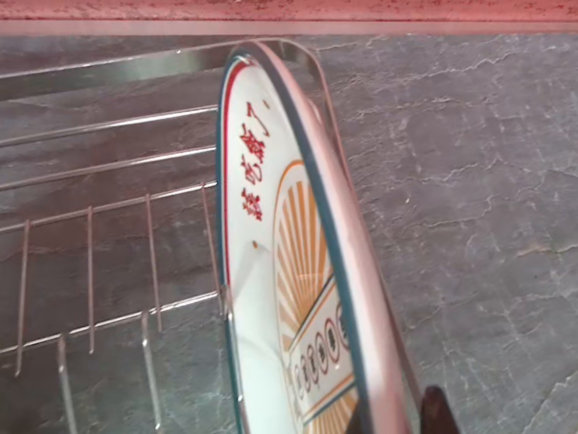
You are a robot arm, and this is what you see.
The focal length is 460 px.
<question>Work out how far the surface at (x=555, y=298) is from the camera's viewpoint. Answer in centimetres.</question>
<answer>Estimated at 27.8 centimetres.</answer>
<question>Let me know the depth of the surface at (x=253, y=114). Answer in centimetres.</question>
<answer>17.0 centimetres or so.</answer>
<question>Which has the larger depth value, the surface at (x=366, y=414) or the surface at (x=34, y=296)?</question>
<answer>The surface at (x=34, y=296), I'd say.</answer>
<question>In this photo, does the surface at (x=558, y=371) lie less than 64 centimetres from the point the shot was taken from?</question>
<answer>Yes.</answer>
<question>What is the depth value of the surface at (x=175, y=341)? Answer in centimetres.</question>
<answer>28.4 centimetres, roughly.</answer>
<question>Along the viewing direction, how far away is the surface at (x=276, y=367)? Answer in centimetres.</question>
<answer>19.3 centimetres.</answer>
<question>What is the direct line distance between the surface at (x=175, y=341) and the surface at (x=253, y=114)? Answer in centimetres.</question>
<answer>Estimated: 15.6 centimetres.</answer>
